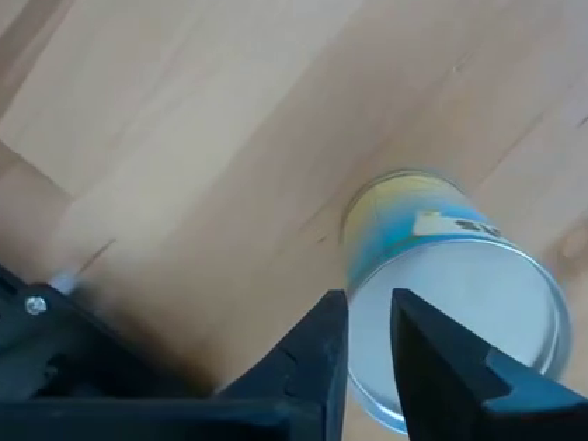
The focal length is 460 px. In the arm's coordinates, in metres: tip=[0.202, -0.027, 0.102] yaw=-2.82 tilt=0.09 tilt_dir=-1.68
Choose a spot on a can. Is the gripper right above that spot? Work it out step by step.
Can: pixel (425, 246)
Going straight down, the gripper lands at: (353, 272)
Gap right in the picture ≈ 0.019 m
Gap up in the picture ≈ 0.009 m
Picture right, in the arm's axes = (cos(yaw), sin(yaw)) = (cos(-2.82), sin(-2.82)) = (-0.949, -0.316)
Picture up, in the arm's axes = (-sin(yaw), cos(yaw)) = (0.316, -0.949)
Move = gap right * picture right + gap up * picture up = 0.019 * (-0.949, -0.316) + 0.009 * (0.316, -0.949) = (-0.015, -0.015) m
New position = tip + move = (0.202, -0.027) + (-0.015, -0.015) = (0.187, -0.042) m
Length of the move = sqrt((-0.015)^2 + (-0.015)^2) = 0.021 m
Lined up (within 0.02 m)? 0.021 >= 0.02, so no
